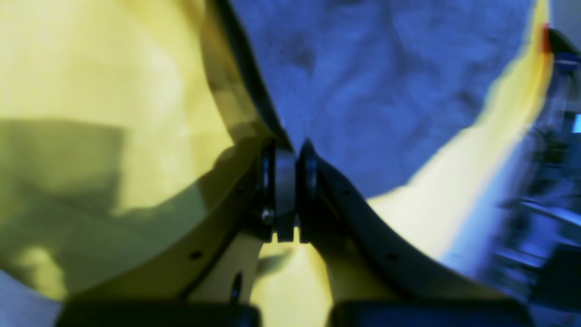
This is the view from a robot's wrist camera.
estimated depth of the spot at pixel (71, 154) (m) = 0.078
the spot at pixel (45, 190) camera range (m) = 0.076
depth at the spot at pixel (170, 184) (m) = 0.101
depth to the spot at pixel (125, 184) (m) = 0.090
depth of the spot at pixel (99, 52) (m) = 0.076
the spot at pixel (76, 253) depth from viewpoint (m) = 0.086
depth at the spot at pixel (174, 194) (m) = 0.103
